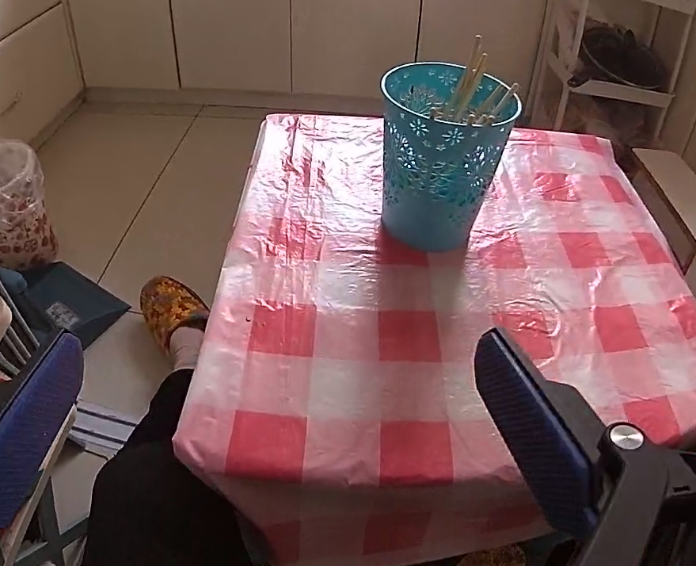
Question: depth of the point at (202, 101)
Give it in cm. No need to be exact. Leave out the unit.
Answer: 145

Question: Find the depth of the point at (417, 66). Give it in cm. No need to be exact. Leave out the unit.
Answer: 46

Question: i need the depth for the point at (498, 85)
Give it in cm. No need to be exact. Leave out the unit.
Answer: 45

